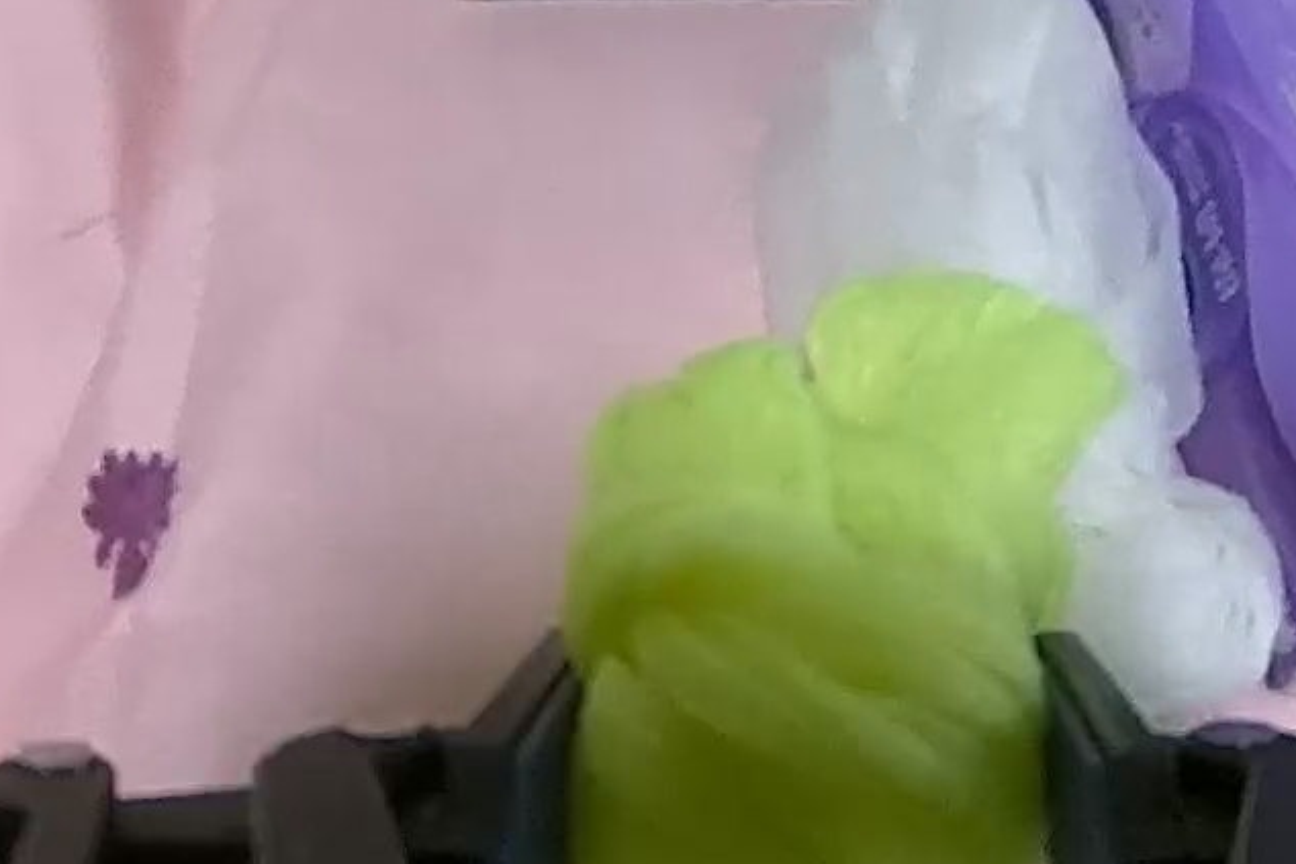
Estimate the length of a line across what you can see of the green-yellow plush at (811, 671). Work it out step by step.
Actual size: about 4.1 cm
Edges: (569, 641), (1042, 701)
Size in the image = sqrt((1042 - 569)^2 + (701 - 641)^2) = 477 px
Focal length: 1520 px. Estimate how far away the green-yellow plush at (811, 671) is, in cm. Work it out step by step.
Depth = focal length * actual size / size in the image = 1520 * 4.1 / 477 = 13.1 cm
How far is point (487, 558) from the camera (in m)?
0.22
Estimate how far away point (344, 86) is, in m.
0.27
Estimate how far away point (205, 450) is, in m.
0.22
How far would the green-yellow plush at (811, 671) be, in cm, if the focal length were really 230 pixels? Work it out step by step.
Depth = focal length * actual size / size in the image = 230 * 4.1 / 477 = 2.0 cm
